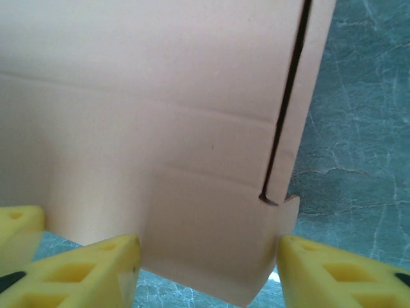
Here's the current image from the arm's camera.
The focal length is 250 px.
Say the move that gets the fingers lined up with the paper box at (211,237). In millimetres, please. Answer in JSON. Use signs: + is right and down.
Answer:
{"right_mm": 1, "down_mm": -10}
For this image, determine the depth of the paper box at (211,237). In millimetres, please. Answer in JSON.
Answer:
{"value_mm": 84}
